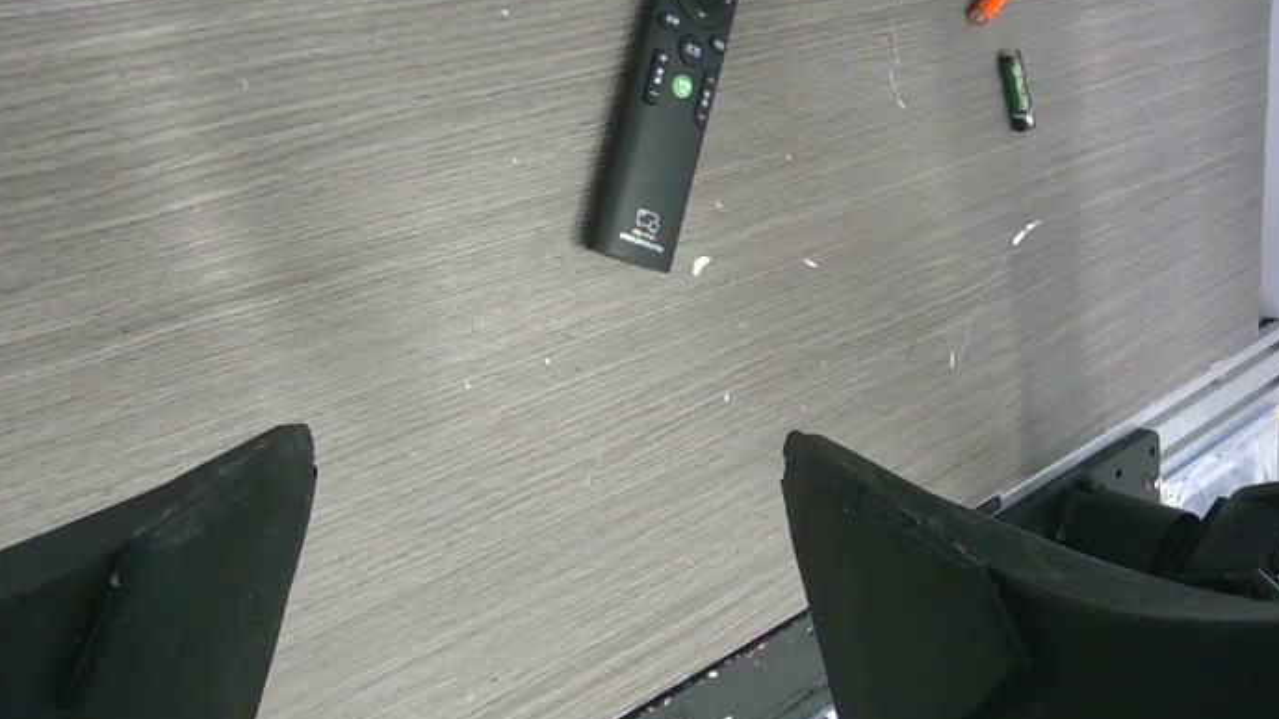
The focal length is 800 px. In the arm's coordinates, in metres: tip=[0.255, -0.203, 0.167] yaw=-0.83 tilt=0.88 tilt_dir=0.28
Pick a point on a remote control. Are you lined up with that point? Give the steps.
Remote control: at (667, 84)
Spot straight below the gripper: (344, 360)
Error right in the image ≈ 0.123 m
Error up in the image ≈ 0.104 m
Image right, in the arm's axes = (cos(yaw), sin(yaw)) = (cos(-0.83), sin(-0.83)) = (0.675, -0.738)
Image up, in the arm's axes = (-sin(yaw), cos(yaw)) = (0.738, 0.675)
Move = error right * image right + error up * image up = 0.123 * (0.675, -0.738) + 0.104 * (0.738, 0.675) = (0.160, -0.021) m
Target = tip + move = (0.255, -0.203) + (0.160, -0.021) = (0.415, -0.224) m
Distance to move = sqrt(0.160^2 + (-0.021)^2) = 0.161 m
Lined up (within 0.02 m)? 0.161 >= 0.02, so no
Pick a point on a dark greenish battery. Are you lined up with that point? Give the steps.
Dark greenish battery: at (1021, 114)
Spot straight below the gripper: (344, 360)
Error right in the image ≈ 0.362 m
Error up in the image ≈ 0.115 m
Image right, in the arm's axes = (cos(yaw), sin(yaw)) = (cos(-0.83), sin(-0.83)) = (0.675, -0.738)
Image up, in the arm's axes = (-sin(yaw), cos(yaw)) = (0.738, 0.675)
Move = error right * image right + error up * image up = 0.362 * (0.675, -0.738) + 0.115 * (0.738, 0.675) = (0.329, -0.190) m
Target = tip + move = (0.255, -0.203) + (0.329, -0.190) = (0.584, -0.393) m
Distance to move = sqrt(0.329^2 + (-0.190)^2) = 0.380 m
Lined up (within 0.02 m)? 0.380 >= 0.02, so no
